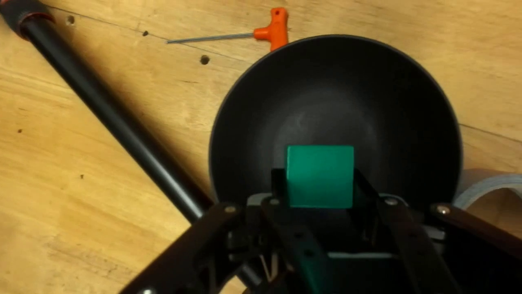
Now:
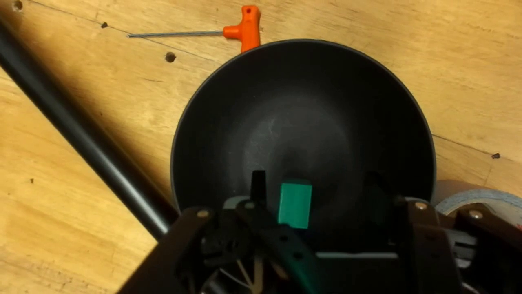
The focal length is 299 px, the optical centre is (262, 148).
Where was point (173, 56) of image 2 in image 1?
[207, 59]
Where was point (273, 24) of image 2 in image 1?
[300, 24]
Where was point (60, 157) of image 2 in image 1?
[107, 154]
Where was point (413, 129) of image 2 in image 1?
[440, 115]
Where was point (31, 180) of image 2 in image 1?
[81, 176]
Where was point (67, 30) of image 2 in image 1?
[112, 40]
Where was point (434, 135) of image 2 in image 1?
[461, 125]
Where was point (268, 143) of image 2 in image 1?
[297, 137]
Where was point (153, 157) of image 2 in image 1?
[190, 152]
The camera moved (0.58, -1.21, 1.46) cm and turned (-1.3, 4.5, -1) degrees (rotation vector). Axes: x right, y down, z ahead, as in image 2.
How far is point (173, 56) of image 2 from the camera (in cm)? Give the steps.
In image 1: (207, 59)
Lens distortion: small
Corrected for the turn = (207, 59) rotated by (1.3, -4.5, 1) degrees = (184, 49)
Disparity in x = 184 - 173 = 11 px
Pixels from centre = 184 - 262 = -78 px
Depth = (focal length · move right - pixels from centre · move ahead) / disparity = (299 · 0.58 - (-78) · 1.46) / 11 = (173.42 - (-113.88)) / 11 = 287.3 / 11 = 26.1 cm
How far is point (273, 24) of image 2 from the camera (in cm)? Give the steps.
In image 1: (300, 24)
Lens distortion: small
Corrected for the turn = (300, 24) rotated by (1.3, -4.5, 1) degrees = (279, 17)
Disparity in y = 17 - 24 = -7 px, too small to triangulate
Depth by eye ≈ 26.0 cm
